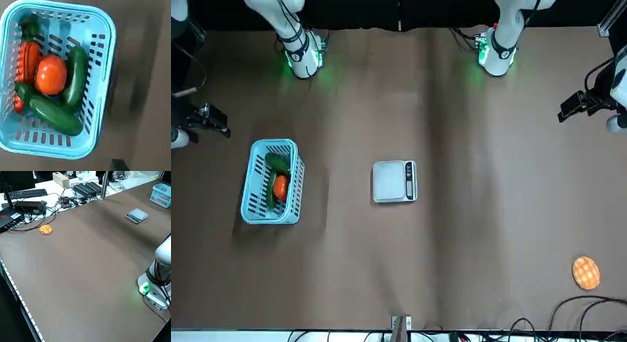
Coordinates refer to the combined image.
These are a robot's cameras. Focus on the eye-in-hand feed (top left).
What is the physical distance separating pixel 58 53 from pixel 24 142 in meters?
0.22

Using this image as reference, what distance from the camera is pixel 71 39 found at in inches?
22.53

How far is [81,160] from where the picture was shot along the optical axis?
0.64m

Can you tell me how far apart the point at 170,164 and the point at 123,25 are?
36.7cm

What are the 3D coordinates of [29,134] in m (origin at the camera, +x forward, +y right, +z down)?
(0.500, -0.113, 0.099)

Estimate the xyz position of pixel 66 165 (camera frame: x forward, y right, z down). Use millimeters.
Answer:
(636, -48, 199)

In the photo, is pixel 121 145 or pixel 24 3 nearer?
pixel 24 3

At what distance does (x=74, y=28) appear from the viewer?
567mm

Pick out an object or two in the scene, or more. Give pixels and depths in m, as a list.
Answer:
- red vegetable (26, 63): 0.531 m
- shopping basket (53, 147): 0.473 m
- tomato (51, 75): 0.509 m

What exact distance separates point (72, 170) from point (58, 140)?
170 millimetres

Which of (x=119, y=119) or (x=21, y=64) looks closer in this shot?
(x=21, y=64)

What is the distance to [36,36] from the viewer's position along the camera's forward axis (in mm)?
543

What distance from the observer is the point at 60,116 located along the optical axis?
0.52 metres

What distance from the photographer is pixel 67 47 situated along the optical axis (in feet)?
1.89

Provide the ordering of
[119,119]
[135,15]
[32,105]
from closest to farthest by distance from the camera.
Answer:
[32,105] < [135,15] < [119,119]

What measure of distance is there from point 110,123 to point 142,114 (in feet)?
0.26

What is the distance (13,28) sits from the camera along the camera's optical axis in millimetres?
455

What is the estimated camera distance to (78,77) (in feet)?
1.81
